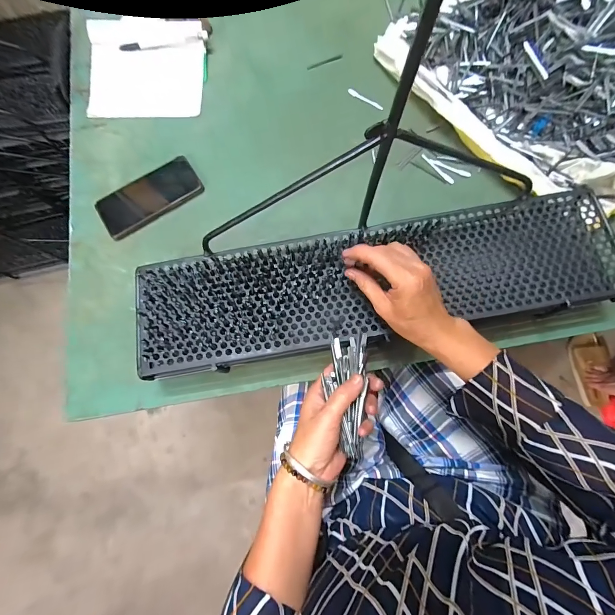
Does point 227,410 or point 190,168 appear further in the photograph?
point 227,410

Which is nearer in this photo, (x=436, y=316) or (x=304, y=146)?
(x=436, y=316)

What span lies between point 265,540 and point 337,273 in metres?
0.291

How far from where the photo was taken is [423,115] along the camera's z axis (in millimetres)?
512

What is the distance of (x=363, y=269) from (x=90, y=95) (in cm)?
59.9

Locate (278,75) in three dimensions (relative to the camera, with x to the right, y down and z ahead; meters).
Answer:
(-0.051, -0.418, 0.565)

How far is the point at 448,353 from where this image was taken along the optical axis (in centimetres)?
31.8

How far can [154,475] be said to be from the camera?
97.8cm

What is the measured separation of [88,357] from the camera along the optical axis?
1.425ft

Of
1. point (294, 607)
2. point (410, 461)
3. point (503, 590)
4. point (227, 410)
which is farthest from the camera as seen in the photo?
point (227, 410)

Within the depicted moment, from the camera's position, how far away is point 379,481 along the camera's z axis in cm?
39.3

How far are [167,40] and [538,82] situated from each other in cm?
63.4

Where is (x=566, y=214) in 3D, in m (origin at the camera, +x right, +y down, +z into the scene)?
(0.334, -0.120, 0.406)

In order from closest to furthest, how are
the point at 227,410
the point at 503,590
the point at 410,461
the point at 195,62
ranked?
1. the point at 503,590
2. the point at 410,461
3. the point at 195,62
4. the point at 227,410

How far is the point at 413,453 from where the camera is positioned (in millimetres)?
421

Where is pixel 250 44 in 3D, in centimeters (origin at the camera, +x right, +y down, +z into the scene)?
(-10.5, -48.8, 58.4)

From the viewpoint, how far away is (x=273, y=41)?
0.588 meters

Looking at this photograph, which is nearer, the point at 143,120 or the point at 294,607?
the point at 294,607

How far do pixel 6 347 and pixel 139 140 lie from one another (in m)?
1.021

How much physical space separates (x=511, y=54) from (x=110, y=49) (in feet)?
2.257

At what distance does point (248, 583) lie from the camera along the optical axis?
11.27 inches

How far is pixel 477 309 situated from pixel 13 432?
141.3 cm

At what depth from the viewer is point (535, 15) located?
499 mm
